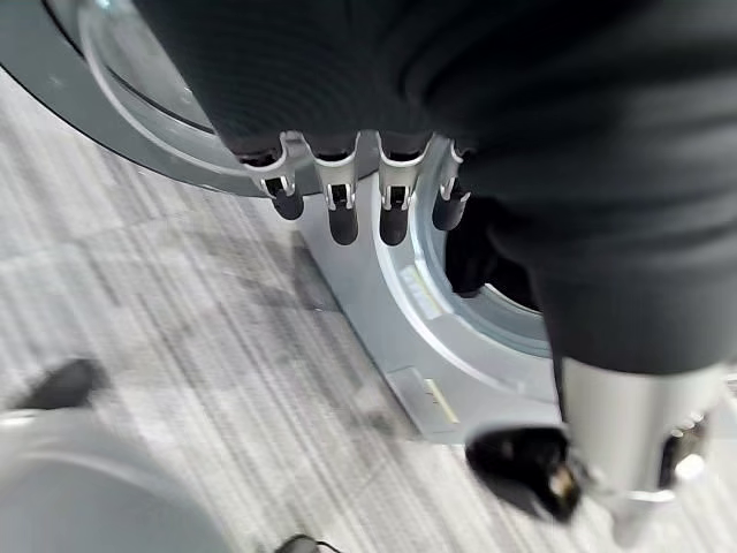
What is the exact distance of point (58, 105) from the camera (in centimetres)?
35.1

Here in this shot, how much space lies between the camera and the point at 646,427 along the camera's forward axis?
71mm

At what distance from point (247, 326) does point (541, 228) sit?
0.63m

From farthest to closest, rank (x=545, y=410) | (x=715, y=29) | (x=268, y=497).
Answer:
(x=268, y=497) > (x=545, y=410) > (x=715, y=29)

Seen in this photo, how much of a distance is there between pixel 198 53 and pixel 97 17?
0.33 meters

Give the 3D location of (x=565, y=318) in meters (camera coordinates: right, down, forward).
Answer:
(0.037, 0.004, 0.072)

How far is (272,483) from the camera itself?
0.57 m

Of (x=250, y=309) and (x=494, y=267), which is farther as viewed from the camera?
(x=250, y=309)

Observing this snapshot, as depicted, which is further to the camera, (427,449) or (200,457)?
(427,449)

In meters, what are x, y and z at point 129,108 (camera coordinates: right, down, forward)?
(-0.233, -0.175, 0.340)

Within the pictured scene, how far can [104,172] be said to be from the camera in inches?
24.26

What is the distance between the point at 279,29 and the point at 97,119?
0.42 meters

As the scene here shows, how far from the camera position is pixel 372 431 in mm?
681

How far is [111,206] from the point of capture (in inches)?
23.70

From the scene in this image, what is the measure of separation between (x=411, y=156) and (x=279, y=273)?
621mm

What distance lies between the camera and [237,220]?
2.306 ft

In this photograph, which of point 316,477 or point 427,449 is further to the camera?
point 427,449

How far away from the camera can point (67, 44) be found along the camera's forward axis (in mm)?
296

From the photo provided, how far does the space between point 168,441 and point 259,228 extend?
401mm

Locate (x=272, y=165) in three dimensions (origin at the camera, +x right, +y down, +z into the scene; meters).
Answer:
(-0.033, -0.041, 0.113)

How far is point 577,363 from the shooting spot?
0.246ft

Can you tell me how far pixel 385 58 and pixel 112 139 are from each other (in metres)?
0.45

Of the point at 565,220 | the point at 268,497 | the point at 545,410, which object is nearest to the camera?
the point at 565,220
